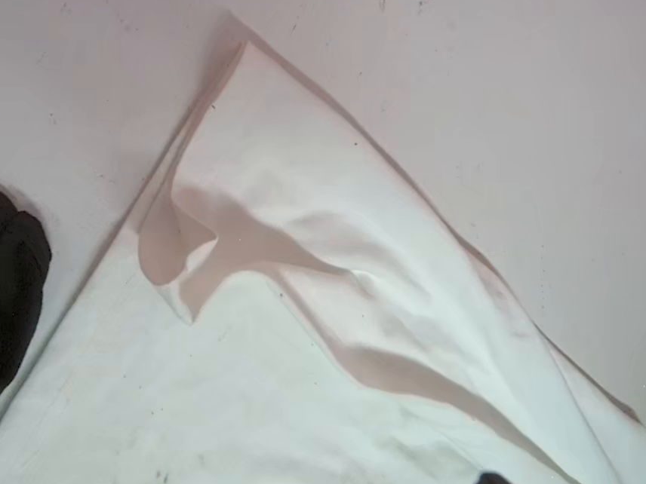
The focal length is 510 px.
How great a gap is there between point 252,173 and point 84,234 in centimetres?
8.4

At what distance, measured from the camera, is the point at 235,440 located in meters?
0.245

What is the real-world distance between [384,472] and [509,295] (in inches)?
5.02

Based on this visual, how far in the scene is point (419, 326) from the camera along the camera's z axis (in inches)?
12.05

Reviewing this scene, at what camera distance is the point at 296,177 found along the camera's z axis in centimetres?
25.7

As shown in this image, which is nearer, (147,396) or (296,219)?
(147,396)

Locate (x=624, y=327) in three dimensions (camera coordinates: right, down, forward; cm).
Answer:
(20.6, 5.5, 41.3)

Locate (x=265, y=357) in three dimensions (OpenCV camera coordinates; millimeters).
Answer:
(-30, 53, 252)

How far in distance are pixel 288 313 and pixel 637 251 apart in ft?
0.944

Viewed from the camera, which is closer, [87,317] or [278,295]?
[87,317]

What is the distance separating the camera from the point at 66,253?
7.70 inches

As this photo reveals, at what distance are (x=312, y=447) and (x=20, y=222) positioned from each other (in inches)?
6.98

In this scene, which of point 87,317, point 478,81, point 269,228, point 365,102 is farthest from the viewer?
point 478,81

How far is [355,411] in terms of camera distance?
284 millimetres

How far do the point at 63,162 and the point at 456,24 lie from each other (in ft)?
0.770

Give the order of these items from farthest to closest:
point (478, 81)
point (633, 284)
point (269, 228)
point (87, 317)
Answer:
1. point (633, 284)
2. point (478, 81)
3. point (269, 228)
4. point (87, 317)

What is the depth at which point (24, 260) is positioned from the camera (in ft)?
0.554

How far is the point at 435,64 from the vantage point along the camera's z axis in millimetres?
305

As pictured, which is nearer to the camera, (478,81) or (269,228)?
(269,228)

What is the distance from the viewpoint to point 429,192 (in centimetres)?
30.7

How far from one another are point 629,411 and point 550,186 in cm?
17.2

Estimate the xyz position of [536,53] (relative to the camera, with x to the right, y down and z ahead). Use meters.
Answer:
(0.130, -0.113, 0.351)

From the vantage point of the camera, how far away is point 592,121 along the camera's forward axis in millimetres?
386
